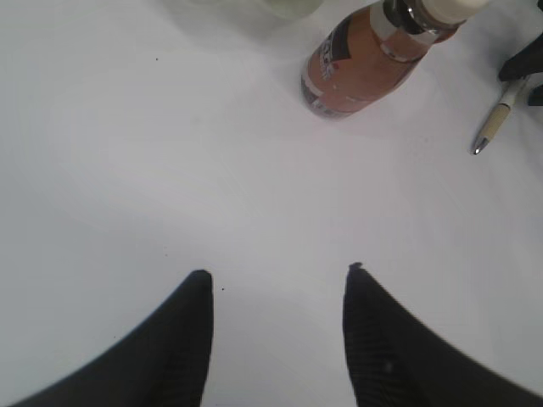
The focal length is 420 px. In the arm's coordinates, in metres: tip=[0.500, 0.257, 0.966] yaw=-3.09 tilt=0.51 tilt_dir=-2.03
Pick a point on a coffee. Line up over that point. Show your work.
Coffee: at (365, 58)
Where the gripper would land: (206, 251)
Offset right in the picture ≈ 0.080 m
Offset up in the picture ≈ 0.118 m
Picture right, in the arm's axes = (cos(yaw), sin(yaw)) = (cos(-3.09), sin(-3.09)) = (-0.999, -0.052)
Picture up, in the arm's axes = (-sin(yaw), cos(yaw)) = (0.052, -0.999)
Move = offset right × picture right + offset up × picture up = 0.080 × (-0.999, -0.052) + 0.118 × (0.052, -0.999) = (-0.074, -0.122) m
New position = tip + move = (0.500, 0.257) + (-0.074, -0.122) = (0.426, 0.135) m
Distance to move = √((-0.074)² + (-0.122)²) = 0.143 m
Already lined up (within 0.02 m)? 0.143 ≥ 0.02, so no
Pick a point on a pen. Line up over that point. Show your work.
Pen: at (497, 119)
Where the gripper would land: (206, 251)
Offset right in the picture ≈ 0.253 m
Offset up in the picture ≈ 0.114 m
Picture right, in the arm's axes = (cos(yaw), sin(yaw)) = (cos(-3.09), sin(-3.09)) = (-0.999, -0.052)
Picture up, in the arm's axes = (-sin(yaw), cos(yaw)) = (0.052, -0.999)
Move = offset right × picture right + offset up × picture up = 0.253 × (-0.999, -0.052) + 0.114 × (0.052, -0.999) = (-0.247, -0.127) m
New position = tip + move = (0.500, 0.257) + (-0.247, -0.127) = (0.253, 0.130) m
Distance to move = √((-0.247)² + (-0.127)²) = 0.278 m
Already lined up (within 0.02 m)? 0.278 ≥ 0.02, so no
